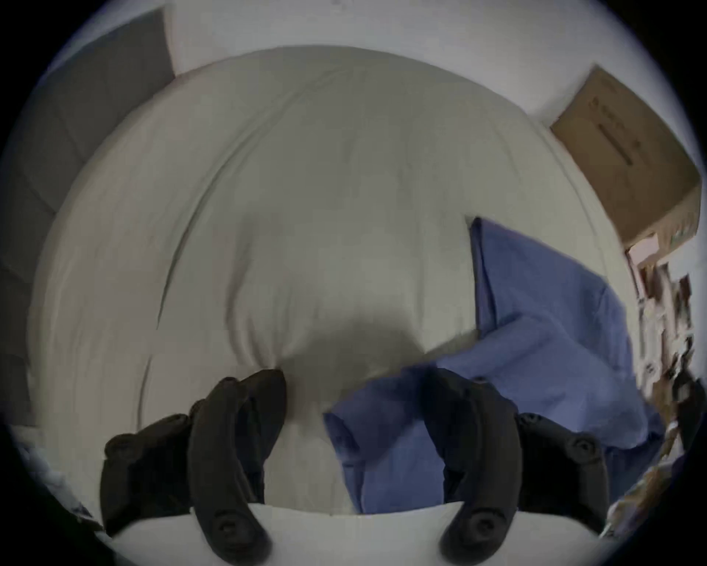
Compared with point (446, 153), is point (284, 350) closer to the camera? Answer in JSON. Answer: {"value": true}
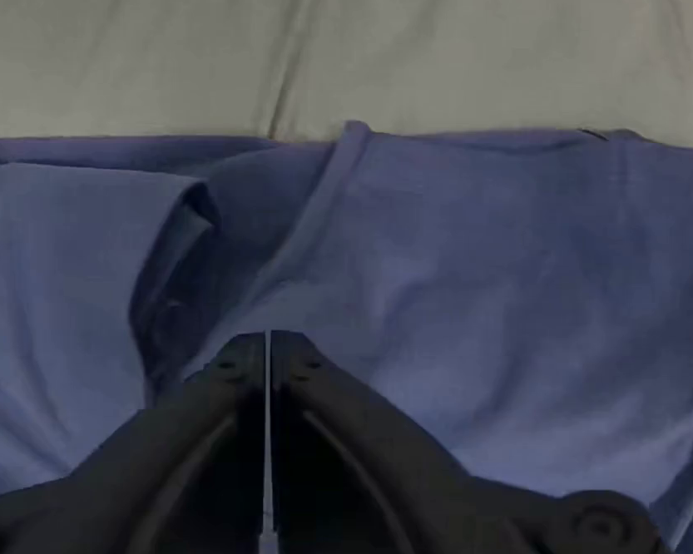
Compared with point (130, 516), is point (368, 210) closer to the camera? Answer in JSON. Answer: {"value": false}
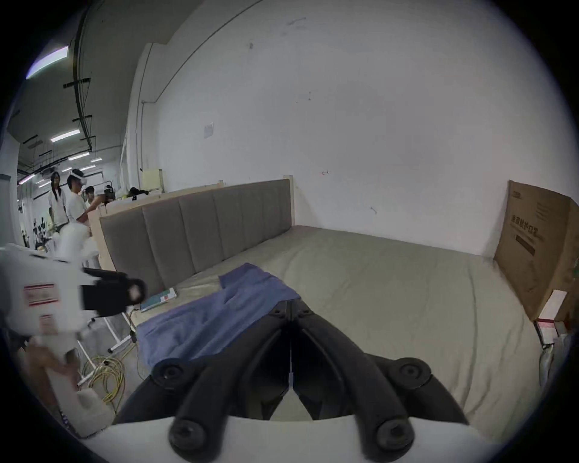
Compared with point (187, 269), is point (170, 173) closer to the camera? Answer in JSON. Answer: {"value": false}
